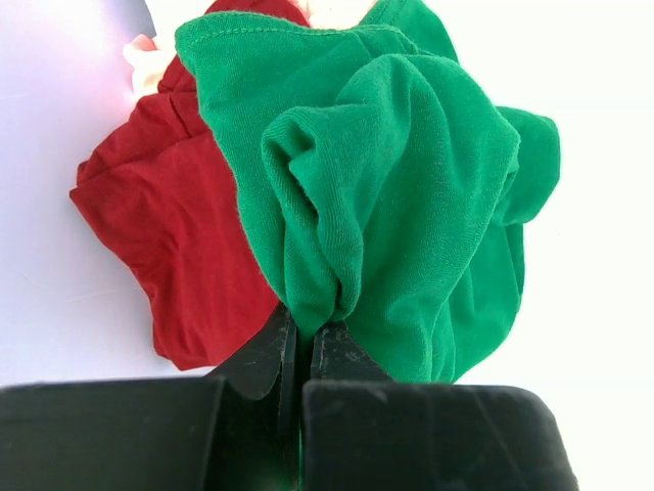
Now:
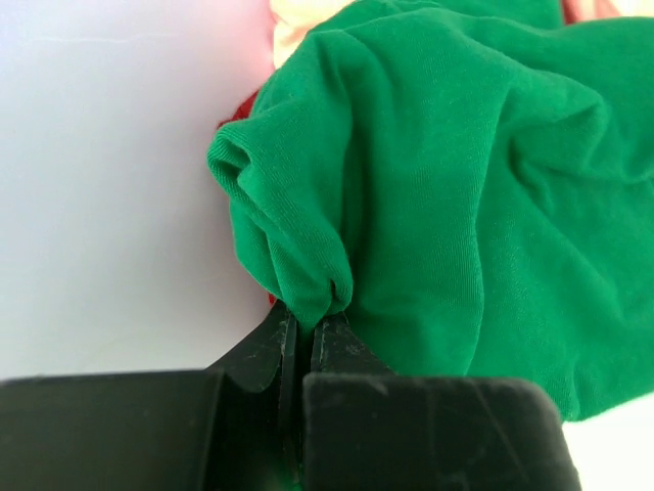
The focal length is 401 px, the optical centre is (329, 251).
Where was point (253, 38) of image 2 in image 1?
[114, 83]
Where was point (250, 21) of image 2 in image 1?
[109, 69]
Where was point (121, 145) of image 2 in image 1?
out of view
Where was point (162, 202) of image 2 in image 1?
[31, 236]
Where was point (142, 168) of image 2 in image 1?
[5, 211]
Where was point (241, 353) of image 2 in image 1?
on the gripper
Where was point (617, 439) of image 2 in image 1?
hidden
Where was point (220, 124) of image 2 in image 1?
[84, 163]
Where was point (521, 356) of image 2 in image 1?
hidden
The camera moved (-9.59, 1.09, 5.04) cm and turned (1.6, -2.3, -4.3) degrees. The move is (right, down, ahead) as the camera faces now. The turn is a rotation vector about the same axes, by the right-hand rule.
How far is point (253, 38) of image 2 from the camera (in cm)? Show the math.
Same point in image 1: (114, 83)
Lens distortion: small
Corrected for the turn = (114, 83) rotated by (-1.6, 2.3, 4.3) degrees = (149, 85)
Shift in x = 149 - 253 = -104 px
Pixels from centre = 149 - 329 = -180 px
Depth = (focal length * move right - pixels from centre * move ahead) / shift = (401 * (-9.59) - (-180) * 5.04) / (-104) = (-3845.59 - (-907.2)) / (-104) = -2938.39 / (-104) = 28.3 cm
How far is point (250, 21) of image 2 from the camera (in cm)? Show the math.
Same point in image 1: (109, 69)
Lens distortion: small
Corrected for the turn = (109, 69) rotated by (-1.6, 2.3, 4.3) degrees = (145, 71)
Shift in x = 145 - 250 = -105 px
Pixels from centre = 145 - 329 = -184 px
Depth = (focal length * move right - pixels from centre * move ahead) / shift = (401 * (-9.59) - (-184) * 5.04) / (-105) = (-3845.59 - (-927.36)) / (-105) = -2918.23 / (-105) = 27.8 cm
